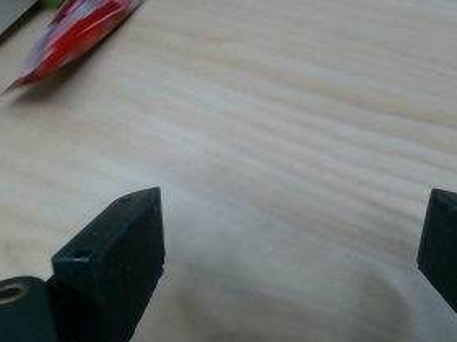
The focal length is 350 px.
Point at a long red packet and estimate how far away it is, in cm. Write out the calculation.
Position in the image: (88, 18)
Edge pixels: (54, 20), (82, 52)
Size in the image = √((82 - 54)² + (52 - 20)²) = 43 px
Real size ≈ 2.0 cm
Distance = focal length · real size / size in the image = 350 · 2.0 / 43 = 16.3 cm
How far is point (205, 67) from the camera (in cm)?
16.9
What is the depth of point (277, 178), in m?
0.137
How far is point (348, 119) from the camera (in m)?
0.152
